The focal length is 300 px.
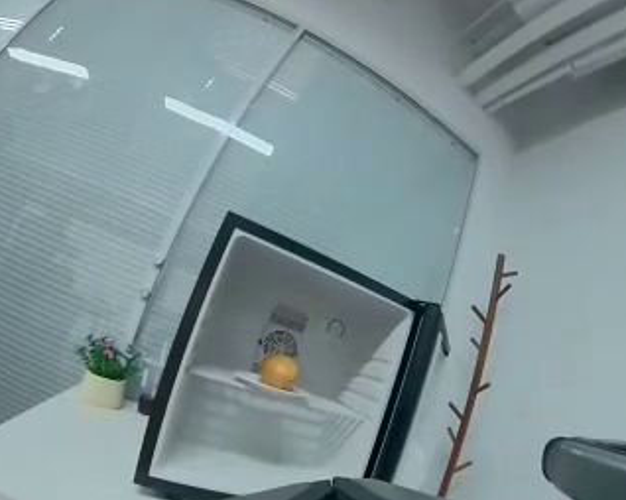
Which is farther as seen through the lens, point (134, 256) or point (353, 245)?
point (353, 245)

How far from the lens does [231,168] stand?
1015mm

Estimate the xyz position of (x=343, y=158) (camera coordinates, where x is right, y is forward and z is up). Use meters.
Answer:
(0.114, 1.174, 0.359)

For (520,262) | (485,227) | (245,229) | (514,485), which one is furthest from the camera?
(485,227)

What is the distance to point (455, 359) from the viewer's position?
1.110 meters

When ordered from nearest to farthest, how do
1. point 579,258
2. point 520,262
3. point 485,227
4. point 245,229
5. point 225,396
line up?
point 245,229, point 225,396, point 579,258, point 520,262, point 485,227

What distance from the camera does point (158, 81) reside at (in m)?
1.003

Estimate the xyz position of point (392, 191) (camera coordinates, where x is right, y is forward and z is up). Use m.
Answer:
(0.322, 1.216, 0.246)

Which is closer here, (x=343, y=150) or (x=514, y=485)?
(x=514, y=485)

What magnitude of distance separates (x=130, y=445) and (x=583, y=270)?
1508mm

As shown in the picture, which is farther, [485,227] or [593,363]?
[485,227]

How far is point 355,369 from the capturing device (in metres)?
0.618

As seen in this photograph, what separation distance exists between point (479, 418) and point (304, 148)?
4.150ft

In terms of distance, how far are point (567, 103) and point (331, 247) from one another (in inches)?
64.65

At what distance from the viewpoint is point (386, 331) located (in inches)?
22.69

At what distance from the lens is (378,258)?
1.123m

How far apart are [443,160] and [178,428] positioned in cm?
147.9

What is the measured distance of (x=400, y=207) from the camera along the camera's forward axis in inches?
47.69

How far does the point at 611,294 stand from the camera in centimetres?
74.1

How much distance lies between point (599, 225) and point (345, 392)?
1192 millimetres

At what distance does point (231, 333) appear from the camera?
61.4 centimetres

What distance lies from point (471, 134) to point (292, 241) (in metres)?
1.437

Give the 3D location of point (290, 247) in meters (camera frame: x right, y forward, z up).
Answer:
(-0.037, 0.491, 0.005)
